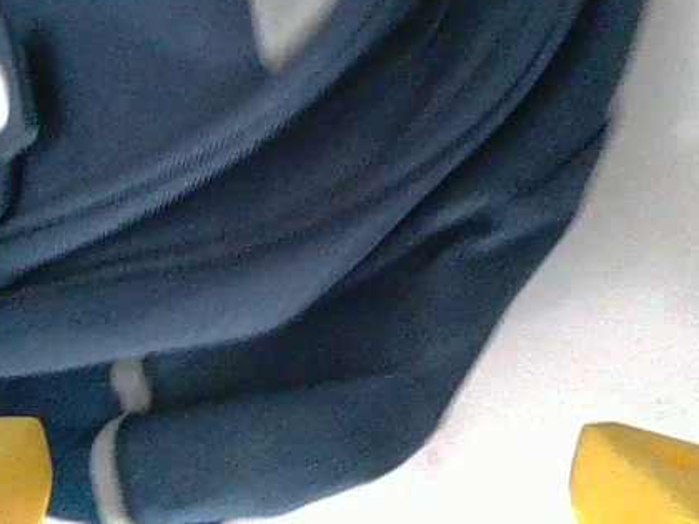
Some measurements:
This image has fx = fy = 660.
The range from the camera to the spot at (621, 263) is 12.0 centimetres.
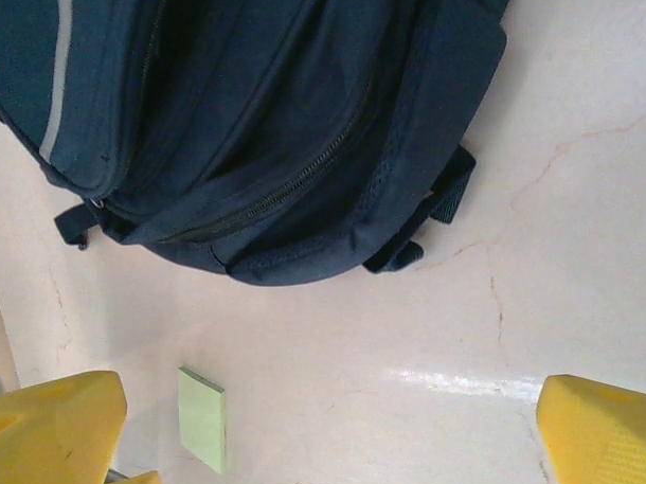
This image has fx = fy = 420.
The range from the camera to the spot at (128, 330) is 37.8 centimetres.
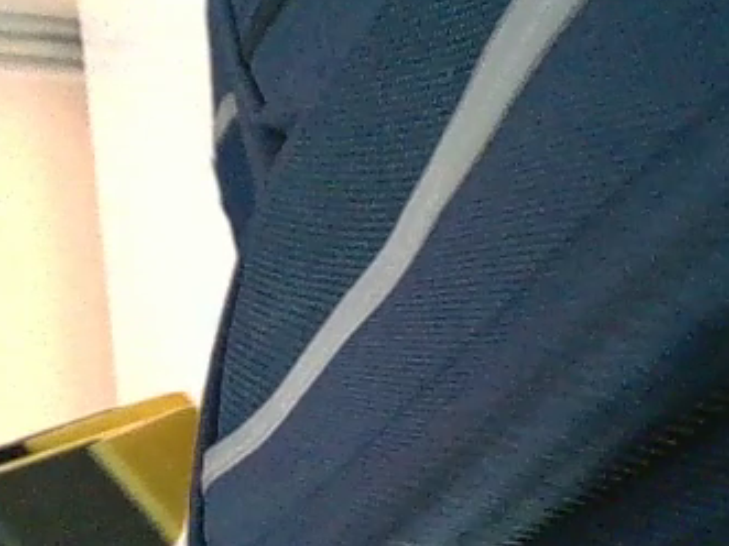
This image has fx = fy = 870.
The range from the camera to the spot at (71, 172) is 76.2 centimetres.
